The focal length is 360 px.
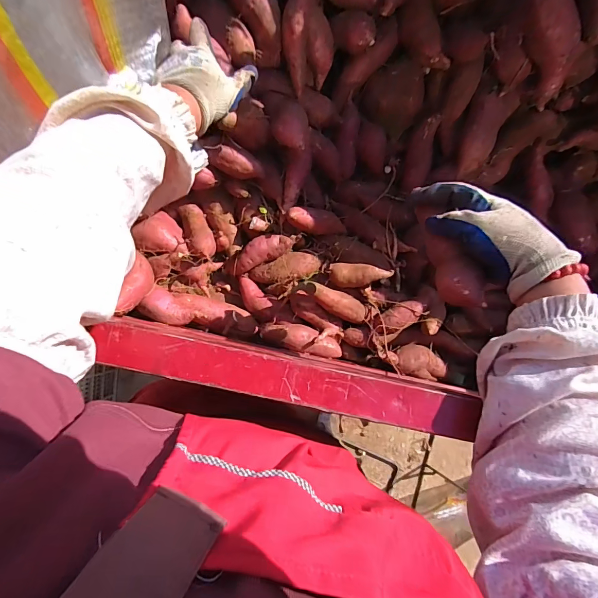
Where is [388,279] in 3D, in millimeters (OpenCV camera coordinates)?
(158, -33, 661)

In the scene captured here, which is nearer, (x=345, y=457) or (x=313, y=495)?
(x=313, y=495)

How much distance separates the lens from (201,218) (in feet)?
2.068

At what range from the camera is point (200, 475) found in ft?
0.614

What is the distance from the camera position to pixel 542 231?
0.340 m

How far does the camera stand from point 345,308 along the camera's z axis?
0.612 metres

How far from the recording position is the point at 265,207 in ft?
2.072

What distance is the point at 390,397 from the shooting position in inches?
12.89

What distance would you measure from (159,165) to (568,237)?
659mm

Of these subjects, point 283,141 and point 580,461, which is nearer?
point 580,461

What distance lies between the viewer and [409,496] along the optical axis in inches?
49.73

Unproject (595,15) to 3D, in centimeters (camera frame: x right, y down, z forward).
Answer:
(38.4, -36.9, 50.8)

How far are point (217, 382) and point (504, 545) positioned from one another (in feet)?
0.801

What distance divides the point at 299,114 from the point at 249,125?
3.08 inches

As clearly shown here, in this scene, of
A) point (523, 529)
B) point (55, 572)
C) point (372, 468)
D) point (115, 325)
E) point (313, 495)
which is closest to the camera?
point (55, 572)

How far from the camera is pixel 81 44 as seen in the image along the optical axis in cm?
36.8

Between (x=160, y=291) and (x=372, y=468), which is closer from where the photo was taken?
(x=160, y=291)

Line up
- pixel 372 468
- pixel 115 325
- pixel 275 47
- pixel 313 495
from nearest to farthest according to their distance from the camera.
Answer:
pixel 313 495
pixel 115 325
pixel 275 47
pixel 372 468

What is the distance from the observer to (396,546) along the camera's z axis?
19.7cm

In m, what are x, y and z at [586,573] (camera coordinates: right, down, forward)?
(0.182, 0.174, 0.238)

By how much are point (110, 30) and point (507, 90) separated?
0.565 metres

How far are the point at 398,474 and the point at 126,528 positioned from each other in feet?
4.476

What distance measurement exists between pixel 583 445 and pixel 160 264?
0.538 m
